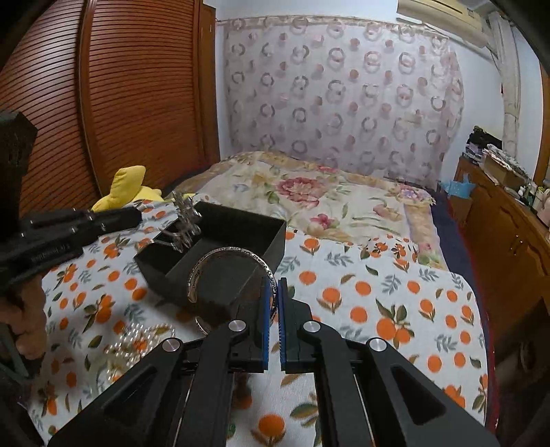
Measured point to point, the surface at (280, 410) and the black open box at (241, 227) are 21 centimeters apart.
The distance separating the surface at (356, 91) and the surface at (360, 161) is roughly 67 centimeters.
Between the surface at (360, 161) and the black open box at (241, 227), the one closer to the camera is the black open box at (241, 227).
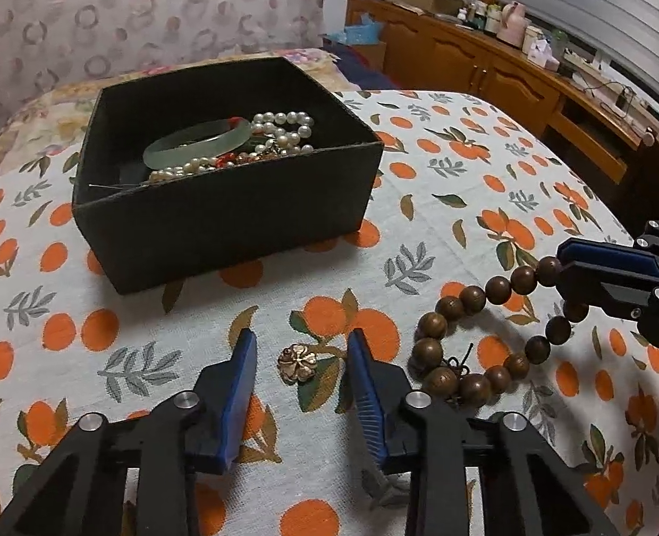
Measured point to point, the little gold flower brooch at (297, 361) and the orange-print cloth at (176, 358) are 5 centimeters apart.
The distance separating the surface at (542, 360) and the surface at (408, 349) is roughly 7 centimeters.
